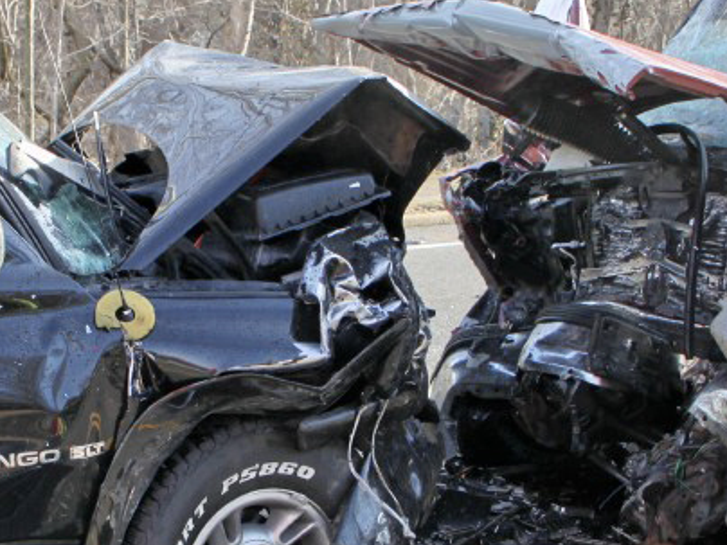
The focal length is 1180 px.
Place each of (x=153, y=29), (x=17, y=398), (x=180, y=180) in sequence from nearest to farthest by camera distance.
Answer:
(x=17, y=398), (x=180, y=180), (x=153, y=29)

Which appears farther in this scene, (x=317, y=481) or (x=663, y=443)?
(x=663, y=443)

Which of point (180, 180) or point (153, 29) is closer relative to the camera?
point (180, 180)

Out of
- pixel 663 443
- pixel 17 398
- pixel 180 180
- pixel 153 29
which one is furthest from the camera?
pixel 153 29

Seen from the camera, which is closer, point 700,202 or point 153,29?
point 700,202

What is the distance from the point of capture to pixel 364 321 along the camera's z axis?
3.17 meters

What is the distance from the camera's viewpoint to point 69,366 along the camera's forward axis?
2.74 metres

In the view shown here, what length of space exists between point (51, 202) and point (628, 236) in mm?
2249

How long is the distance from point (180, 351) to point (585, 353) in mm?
1809

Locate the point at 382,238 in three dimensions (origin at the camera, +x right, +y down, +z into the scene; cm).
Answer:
(5, -10, 337)

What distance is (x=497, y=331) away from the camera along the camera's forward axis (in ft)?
15.8

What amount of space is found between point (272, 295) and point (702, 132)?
207 centimetres

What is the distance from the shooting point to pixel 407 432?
132 inches

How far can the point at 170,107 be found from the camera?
3.60 metres

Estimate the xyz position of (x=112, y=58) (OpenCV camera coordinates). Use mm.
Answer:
(-3802, -3237, 17538)

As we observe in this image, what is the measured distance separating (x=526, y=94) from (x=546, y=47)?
2.44 feet

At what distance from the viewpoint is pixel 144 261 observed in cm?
294

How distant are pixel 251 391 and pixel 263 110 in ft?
2.72

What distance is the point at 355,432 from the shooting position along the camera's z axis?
10.4ft

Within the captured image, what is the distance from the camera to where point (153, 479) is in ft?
9.35

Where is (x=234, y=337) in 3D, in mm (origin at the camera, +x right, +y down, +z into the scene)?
(-327, 164, 2952)

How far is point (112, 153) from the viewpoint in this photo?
3.71m

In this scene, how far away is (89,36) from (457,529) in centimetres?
1524
